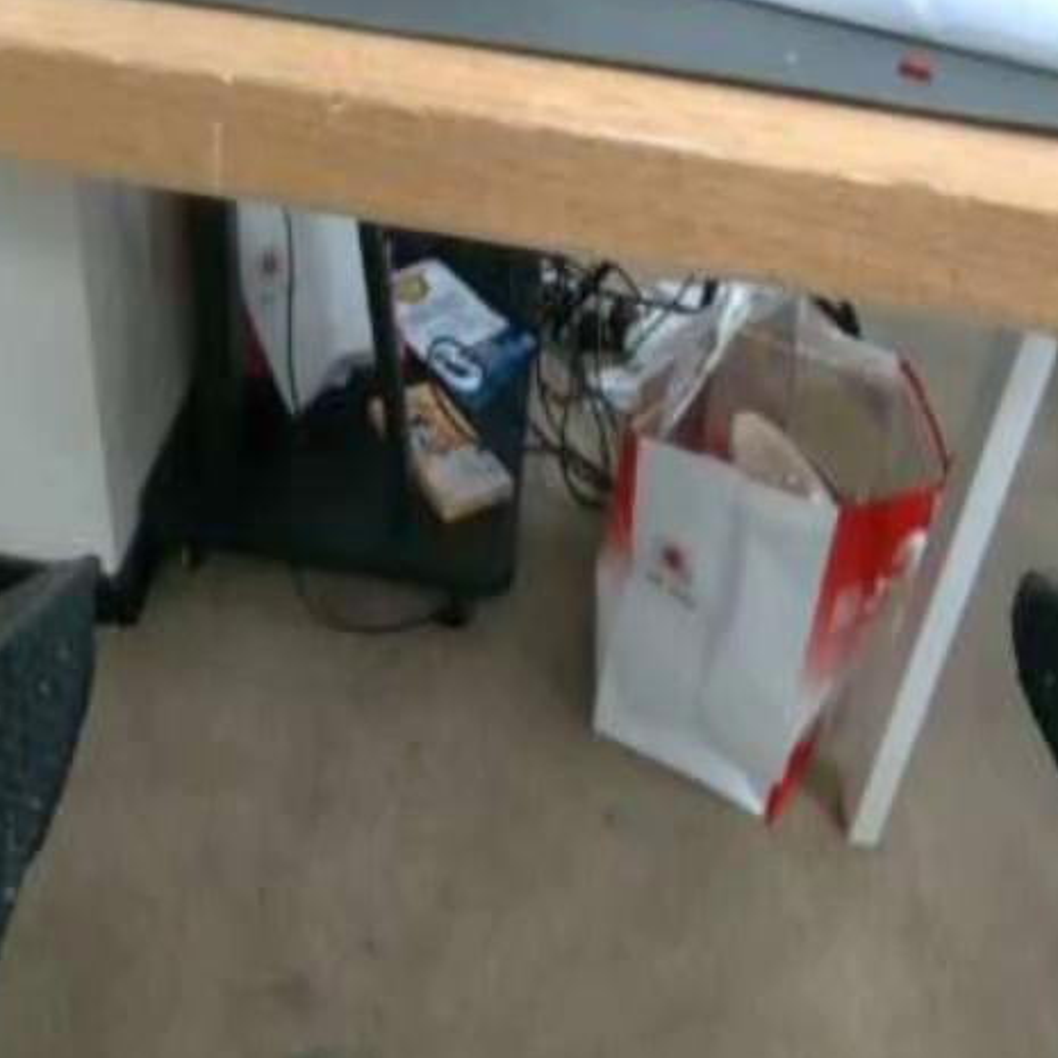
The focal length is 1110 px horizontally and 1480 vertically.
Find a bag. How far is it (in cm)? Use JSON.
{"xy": [786, 458], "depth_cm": 107.5}
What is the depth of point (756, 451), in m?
1.08
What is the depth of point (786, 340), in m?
1.17
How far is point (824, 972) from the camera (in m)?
1.09
